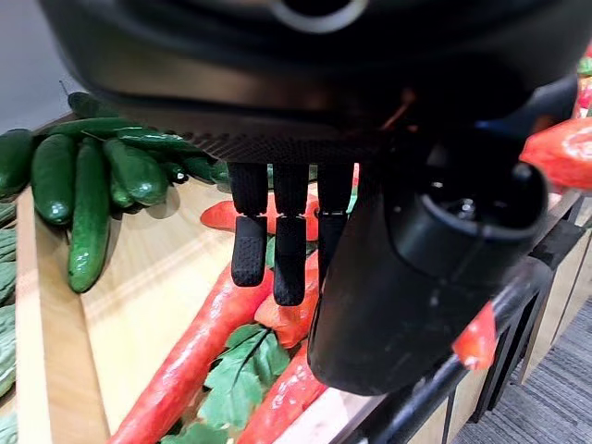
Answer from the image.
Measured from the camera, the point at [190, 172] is 0.353 m away.
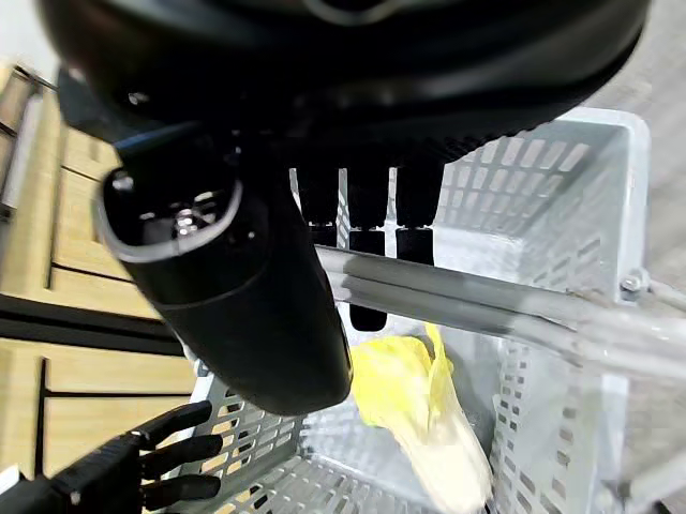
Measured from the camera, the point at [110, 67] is 0.040 m away.
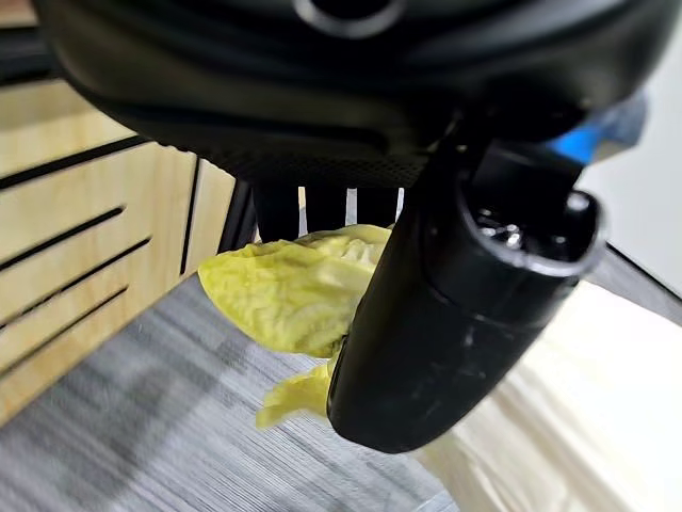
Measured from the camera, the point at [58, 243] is 0.363 m away.
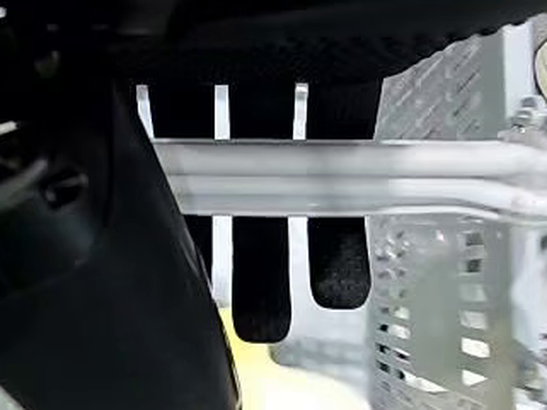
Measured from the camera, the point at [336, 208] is 0.115 m away.
